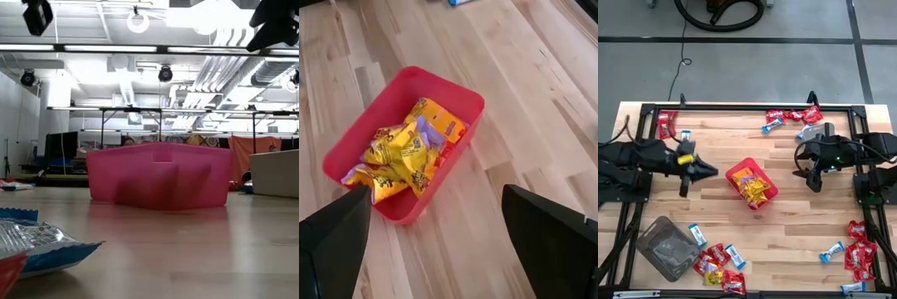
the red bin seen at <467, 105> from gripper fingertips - 26.3 centimetres
